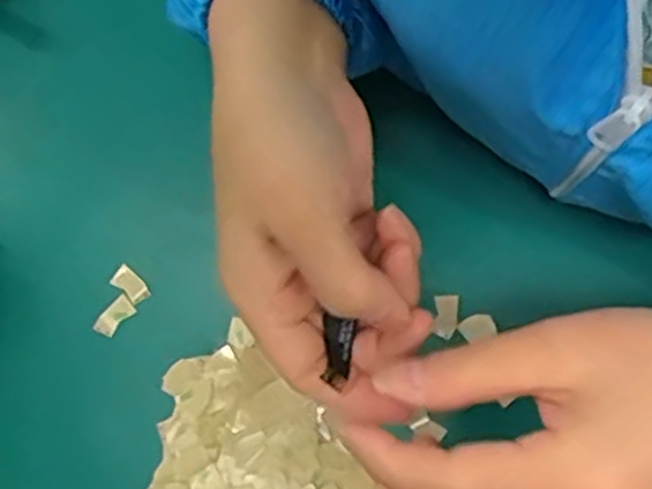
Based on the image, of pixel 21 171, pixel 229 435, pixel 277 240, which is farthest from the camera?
pixel 21 171

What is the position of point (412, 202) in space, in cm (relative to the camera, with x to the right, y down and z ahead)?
(4.2, -2.0, 38.2)

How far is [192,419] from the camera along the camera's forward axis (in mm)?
371

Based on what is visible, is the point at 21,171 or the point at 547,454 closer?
the point at 547,454

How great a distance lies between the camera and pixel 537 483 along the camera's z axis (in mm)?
235

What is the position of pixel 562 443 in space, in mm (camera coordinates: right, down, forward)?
(69, 58, 234)

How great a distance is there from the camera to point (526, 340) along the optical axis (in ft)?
0.85

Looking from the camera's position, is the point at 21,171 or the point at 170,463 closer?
the point at 170,463

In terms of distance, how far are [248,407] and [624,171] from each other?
0.20 meters

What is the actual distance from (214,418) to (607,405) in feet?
0.63

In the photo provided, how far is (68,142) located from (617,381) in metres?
0.30

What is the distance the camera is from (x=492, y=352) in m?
0.26

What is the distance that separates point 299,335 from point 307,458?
0.10 m

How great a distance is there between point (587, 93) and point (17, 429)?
297 mm

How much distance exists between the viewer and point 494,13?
257mm

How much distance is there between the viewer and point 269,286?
0.932 ft

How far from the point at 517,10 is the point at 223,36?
11.1 centimetres

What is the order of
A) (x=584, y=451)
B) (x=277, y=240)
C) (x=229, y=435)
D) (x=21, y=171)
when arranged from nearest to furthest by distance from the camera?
1. (x=584, y=451)
2. (x=277, y=240)
3. (x=229, y=435)
4. (x=21, y=171)

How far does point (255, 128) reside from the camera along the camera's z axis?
0.28 m

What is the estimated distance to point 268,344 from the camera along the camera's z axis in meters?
0.29

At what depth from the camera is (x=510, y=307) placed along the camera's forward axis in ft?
1.26

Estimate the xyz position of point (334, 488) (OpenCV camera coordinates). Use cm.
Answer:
(0.4, 11.0, 36.4)

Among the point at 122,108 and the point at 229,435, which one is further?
the point at 122,108
